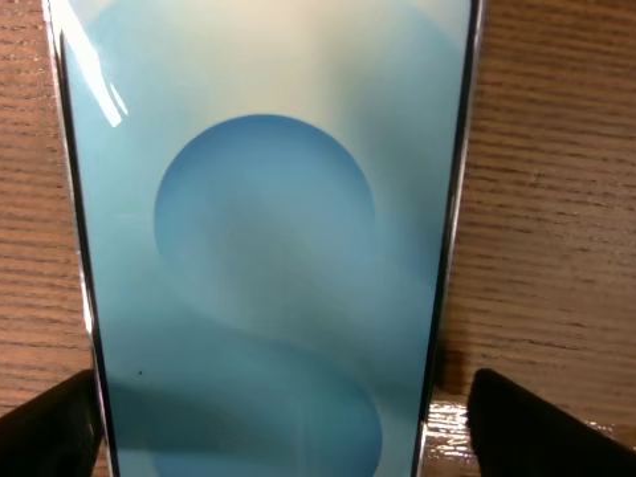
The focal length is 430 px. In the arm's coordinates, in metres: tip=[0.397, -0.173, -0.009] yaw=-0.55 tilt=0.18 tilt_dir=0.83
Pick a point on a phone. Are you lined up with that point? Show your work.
Phone: pixel (265, 113)
Where the gripper would land: (286, 391)
Offset right in the image ≈ -0.004 m
Offset up in the image ≈ 0.058 m
Image right, in the arm's axes = (cos(yaw), sin(yaw)) = (cos(-0.55), sin(-0.55)) = (0.853, -0.523)
Image up, in the arm's axes = (-sin(yaw), cos(yaw)) = (0.523, 0.853)
Move = offset right × image right + offset up × image up = -0.004 × (0.853, -0.523) + 0.058 × (0.523, 0.853) = (0.027, 0.052) m
New position = tip + move = (0.397, -0.173) + (0.027, 0.052) = (0.424, -0.121) m
Length of the move = √(0.027² + 0.052²) = 0.059 m
Lined up (within 0.02 m)? 0.059 ≥ 0.02, so no
